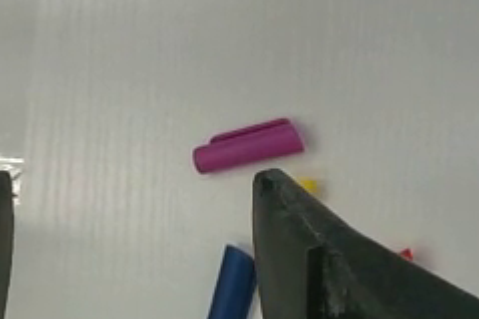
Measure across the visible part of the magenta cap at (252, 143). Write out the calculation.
Physical size ≈ 4.1 cm
Endpoints: (192, 157), (298, 133)
Size in pixels = √((298 − 192)² + (157 − 133)²) = 109 px
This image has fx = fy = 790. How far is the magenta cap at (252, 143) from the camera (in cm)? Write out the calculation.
Distance = focal length × physical size / size in pixels = 790 × 4.1 / 109 = 29.7 cm
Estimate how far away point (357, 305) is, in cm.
8.3
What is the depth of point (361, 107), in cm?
29.0
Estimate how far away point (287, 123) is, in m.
0.294
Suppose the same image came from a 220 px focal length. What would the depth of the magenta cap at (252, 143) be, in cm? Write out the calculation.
Distance = focal length × physical size / size in pixels = 220 × 4.1 / 109 = 8.3 cm
